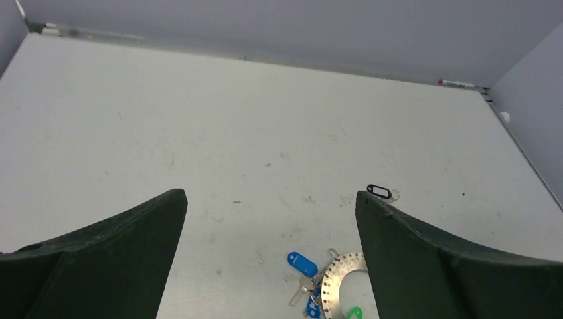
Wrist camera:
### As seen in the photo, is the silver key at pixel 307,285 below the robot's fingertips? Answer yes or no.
Yes.

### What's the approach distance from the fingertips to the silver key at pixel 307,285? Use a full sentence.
The forward offset of the silver key at pixel 307,285 from the gripper's fingertips along the gripper's pointing direction is 44 millimeters.

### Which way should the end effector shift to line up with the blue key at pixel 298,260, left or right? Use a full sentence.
Relative to the end effector, the blue key at pixel 298,260 falls on the right.

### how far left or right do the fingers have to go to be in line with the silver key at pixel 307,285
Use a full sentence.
The left/right displacement of the silver key at pixel 307,285 relative to the tool tip is 45 millimeters to the right.

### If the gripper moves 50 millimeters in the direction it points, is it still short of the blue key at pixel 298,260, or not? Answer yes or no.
Yes

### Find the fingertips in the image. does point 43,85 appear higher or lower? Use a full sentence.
In the image, point 43,85 appears higher than the fingertips.

